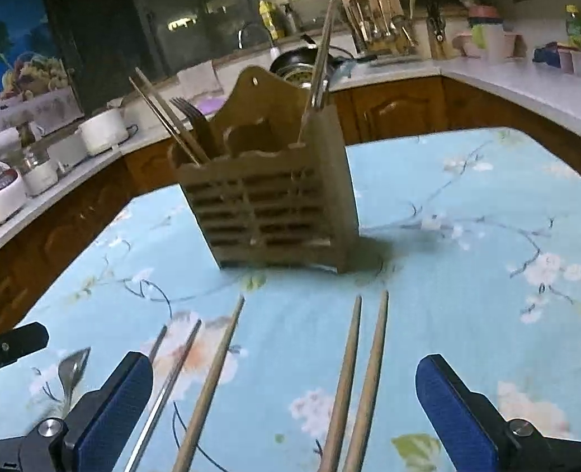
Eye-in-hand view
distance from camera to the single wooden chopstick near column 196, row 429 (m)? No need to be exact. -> 0.19m.
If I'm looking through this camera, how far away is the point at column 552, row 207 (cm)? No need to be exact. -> 28cm.
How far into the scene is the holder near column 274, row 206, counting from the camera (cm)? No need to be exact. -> 29cm.
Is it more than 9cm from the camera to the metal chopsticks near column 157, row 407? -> Yes.
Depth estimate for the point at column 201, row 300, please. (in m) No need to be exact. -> 0.32m.
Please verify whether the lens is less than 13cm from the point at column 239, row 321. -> No.
